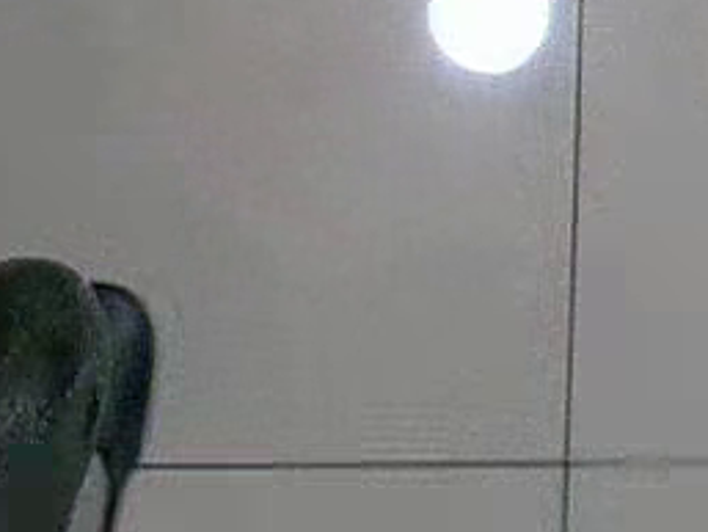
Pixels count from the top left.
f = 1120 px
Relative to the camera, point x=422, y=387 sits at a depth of 26 inches.
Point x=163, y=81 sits 24 inches from the camera.
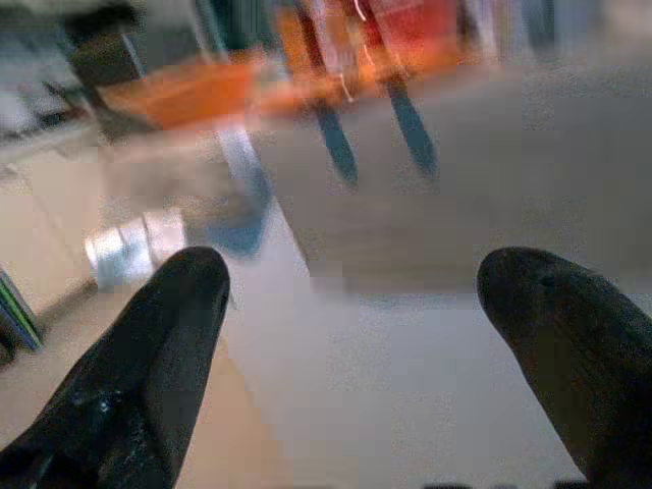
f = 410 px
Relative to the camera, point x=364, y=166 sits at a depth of 15 inches.
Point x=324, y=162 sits 15 inches from the camera.
